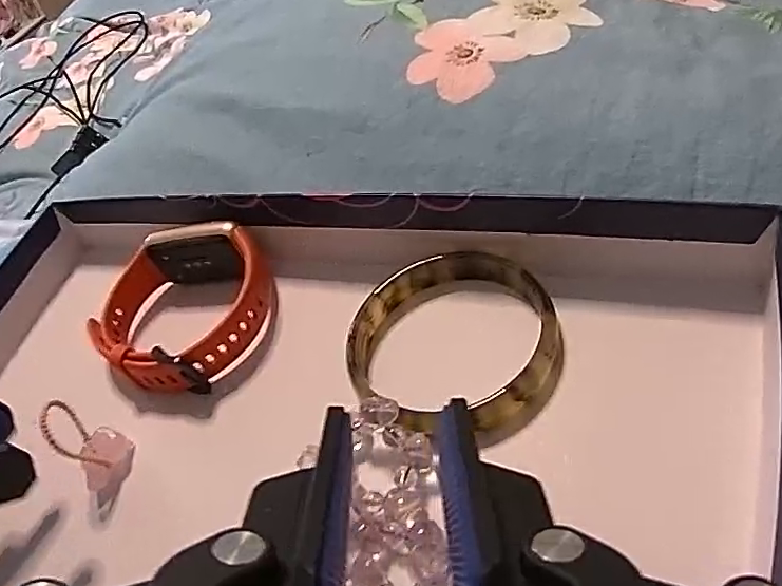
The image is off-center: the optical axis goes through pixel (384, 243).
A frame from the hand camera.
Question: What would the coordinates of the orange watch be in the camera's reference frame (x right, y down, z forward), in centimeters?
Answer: (-6.4, -0.5, 23.1)

